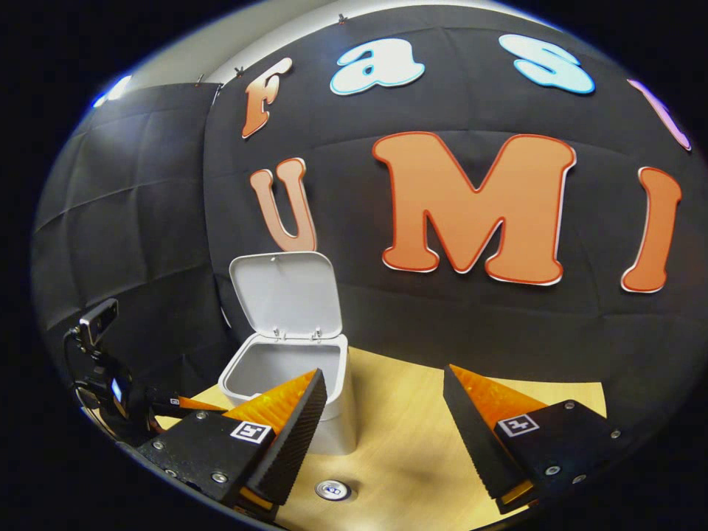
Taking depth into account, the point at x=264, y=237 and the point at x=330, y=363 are 549 mm apart.
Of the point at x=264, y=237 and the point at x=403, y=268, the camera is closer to the point at x=403, y=268.
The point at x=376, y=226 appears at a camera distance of 556 mm.
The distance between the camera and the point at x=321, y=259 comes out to 420 mm.
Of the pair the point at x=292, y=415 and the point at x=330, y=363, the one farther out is the point at x=330, y=363.
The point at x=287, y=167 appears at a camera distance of 634 mm.
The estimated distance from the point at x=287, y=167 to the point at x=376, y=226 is 347 mm.
